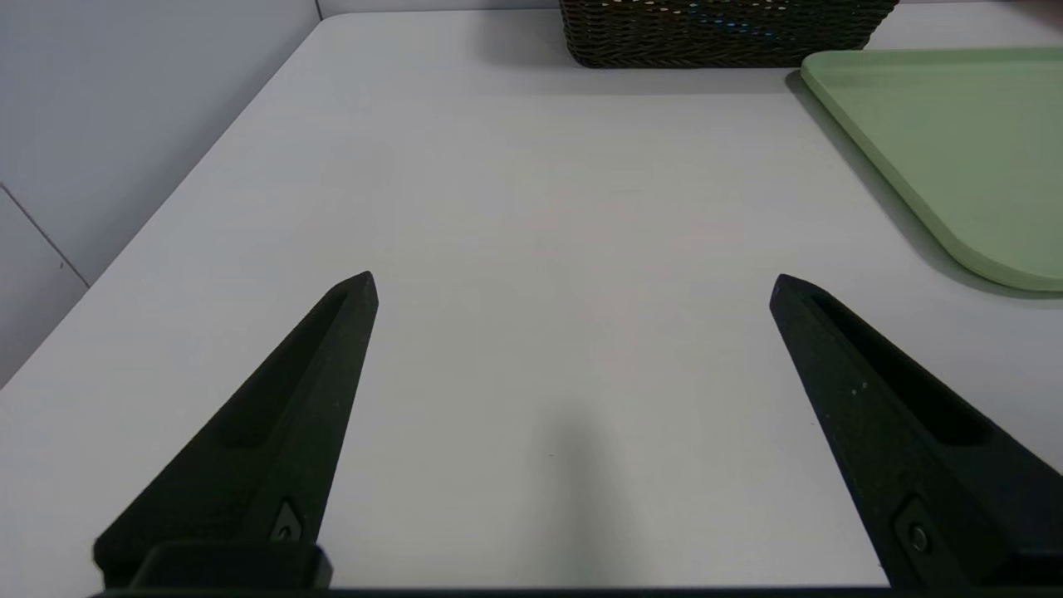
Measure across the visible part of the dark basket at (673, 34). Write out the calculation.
Real size ~ 23.7 cm
Opposite edges: (565, 33), (871, 33)
Size in pixels = 871 - 565 = 306 px
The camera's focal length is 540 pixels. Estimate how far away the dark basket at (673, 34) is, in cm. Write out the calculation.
Depth = focal length * real size / size in pixels = 540 * 23.7 / 306 = 41.8 cm
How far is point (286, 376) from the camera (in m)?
0.086
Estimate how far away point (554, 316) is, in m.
0.244
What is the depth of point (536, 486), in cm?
18.6
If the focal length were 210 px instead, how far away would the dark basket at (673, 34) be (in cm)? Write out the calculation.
Depth = focal length * real size / size in pixels = 210 * 23.7 / 306 = 16.3 cm
